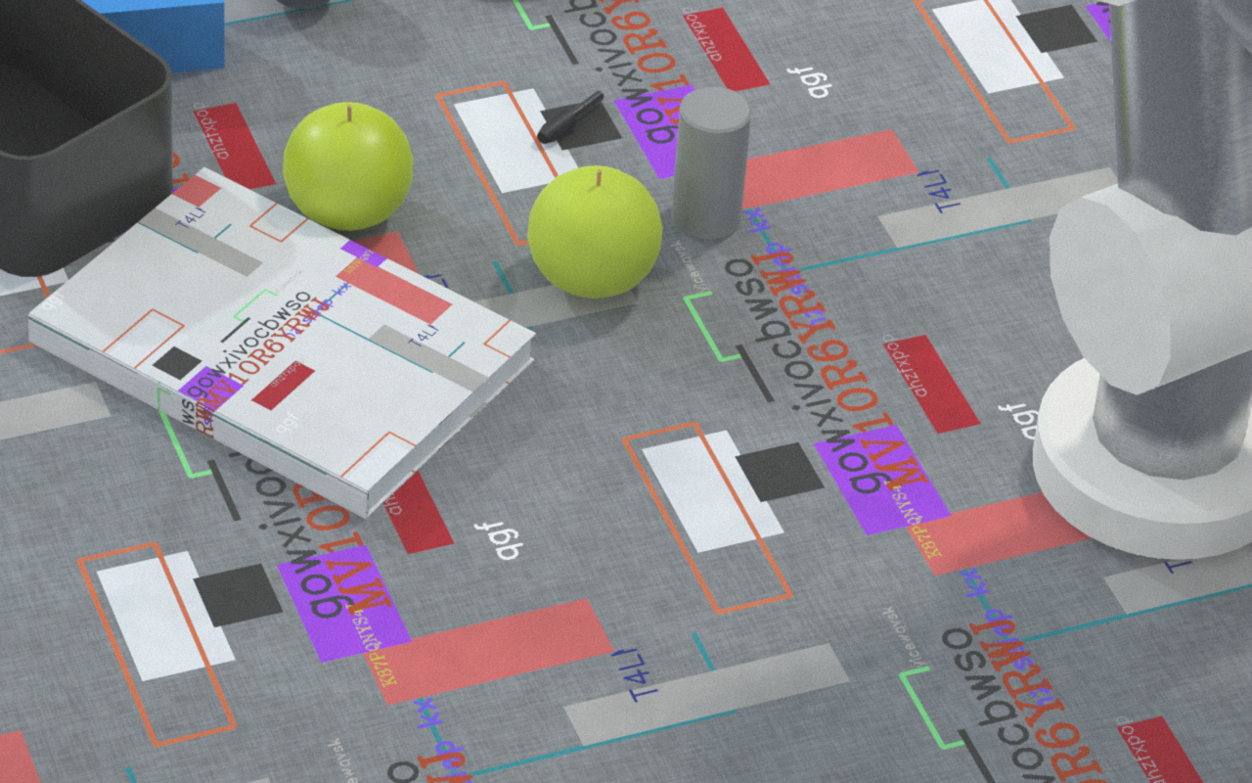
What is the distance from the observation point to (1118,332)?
250.7 cm

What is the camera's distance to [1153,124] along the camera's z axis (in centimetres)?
245.1

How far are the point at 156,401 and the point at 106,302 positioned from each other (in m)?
0.071

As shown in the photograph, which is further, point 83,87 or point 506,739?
point 83,87

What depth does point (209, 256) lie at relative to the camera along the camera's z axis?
268.8cm

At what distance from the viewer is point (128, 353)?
262.6 centimetres

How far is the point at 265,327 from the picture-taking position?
264.7cm

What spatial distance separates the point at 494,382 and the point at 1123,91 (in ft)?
1.320

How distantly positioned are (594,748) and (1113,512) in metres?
0.319

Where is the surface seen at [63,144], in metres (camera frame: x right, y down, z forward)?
(-0.310, -0.136, 2.650)

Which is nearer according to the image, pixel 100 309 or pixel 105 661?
pixel 105 661

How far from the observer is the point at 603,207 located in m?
2.666

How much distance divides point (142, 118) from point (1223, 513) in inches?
25.18

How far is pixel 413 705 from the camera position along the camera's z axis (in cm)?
247.3

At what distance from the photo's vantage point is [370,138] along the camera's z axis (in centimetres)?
270.1

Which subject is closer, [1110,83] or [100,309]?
[100,309]

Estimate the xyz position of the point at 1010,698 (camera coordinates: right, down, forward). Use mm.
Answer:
(200, 160, 2501)
